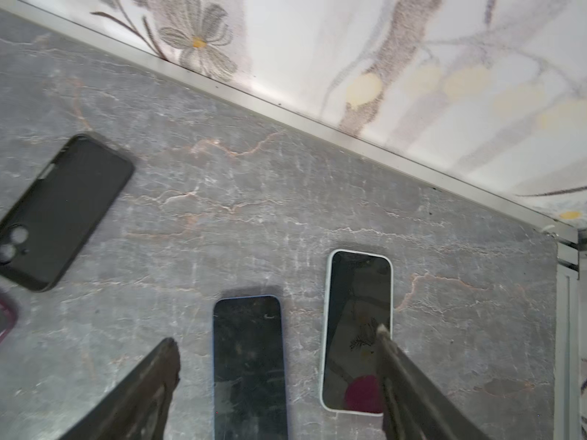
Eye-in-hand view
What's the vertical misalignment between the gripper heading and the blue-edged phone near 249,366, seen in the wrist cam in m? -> down: 0.15
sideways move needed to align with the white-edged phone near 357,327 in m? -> right: 0.09
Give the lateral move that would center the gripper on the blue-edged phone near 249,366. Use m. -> left: 0.02
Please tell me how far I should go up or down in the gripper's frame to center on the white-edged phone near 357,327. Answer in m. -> down: 0.13
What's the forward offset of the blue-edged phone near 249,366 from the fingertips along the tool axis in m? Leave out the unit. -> 0.09
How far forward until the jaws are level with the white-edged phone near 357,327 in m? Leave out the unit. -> 0.12
